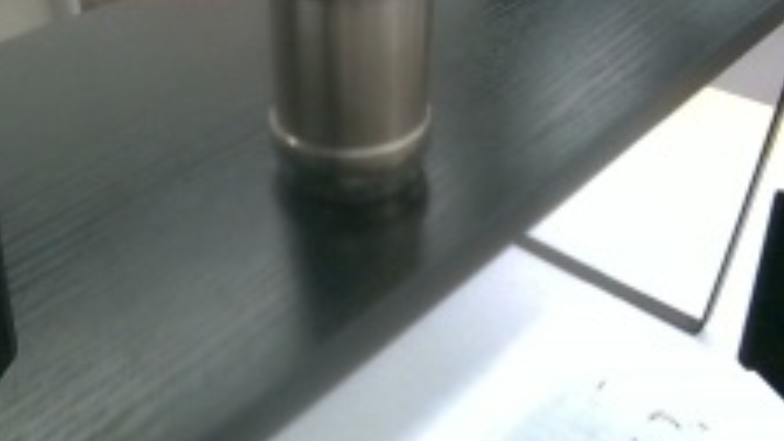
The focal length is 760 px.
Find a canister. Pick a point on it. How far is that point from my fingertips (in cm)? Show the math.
Where the fingertips would meet: pixel (363, 237), depth ≈ 11.4 cm
Canister: pixel (348, 12), depth ≈ 16.4 cm
Forward = object depth − fingertip depth = 16.4 − 11.4 = 5.0 cm
Right of the fingertips ≈ 0.1 cm
Down from the fingertips ≈ -4.5 cm
Straight-line distance = √(forward² + right² + down²) = √(5.0² + 0.1² + (-4.5)²) = 6.7 cm
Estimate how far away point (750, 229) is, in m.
0.508
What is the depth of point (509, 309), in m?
0.461
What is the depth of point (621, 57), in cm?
25.2
